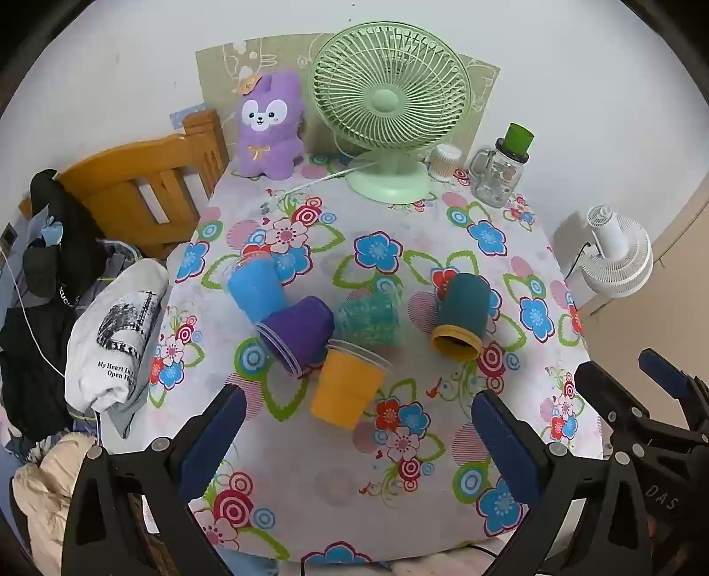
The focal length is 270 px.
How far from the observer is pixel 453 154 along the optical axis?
1.544 feet

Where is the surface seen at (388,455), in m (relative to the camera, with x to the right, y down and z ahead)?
(0.037, 0.170, 0.282)

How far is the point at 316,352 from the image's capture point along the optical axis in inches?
13.07

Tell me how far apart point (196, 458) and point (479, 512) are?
344mm

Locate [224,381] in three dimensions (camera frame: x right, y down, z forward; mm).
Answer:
(-166, 91, 304)

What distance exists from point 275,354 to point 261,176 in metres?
0.383

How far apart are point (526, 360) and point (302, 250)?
38.4 cm

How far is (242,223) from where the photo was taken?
1.393 ft

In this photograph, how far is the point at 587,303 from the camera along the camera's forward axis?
111.0 centimetres

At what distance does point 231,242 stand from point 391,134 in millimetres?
297

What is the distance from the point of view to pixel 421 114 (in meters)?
0.277

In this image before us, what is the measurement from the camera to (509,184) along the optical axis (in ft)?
1.453

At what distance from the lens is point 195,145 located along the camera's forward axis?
1.406 ft

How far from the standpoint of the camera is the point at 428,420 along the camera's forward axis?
0.303m

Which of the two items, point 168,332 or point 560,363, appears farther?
point 560,363

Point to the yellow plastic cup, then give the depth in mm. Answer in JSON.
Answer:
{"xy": [346, 385], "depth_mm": 260}

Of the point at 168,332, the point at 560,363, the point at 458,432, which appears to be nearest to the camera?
the point at 458,432

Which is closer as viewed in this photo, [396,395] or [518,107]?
[396,395]
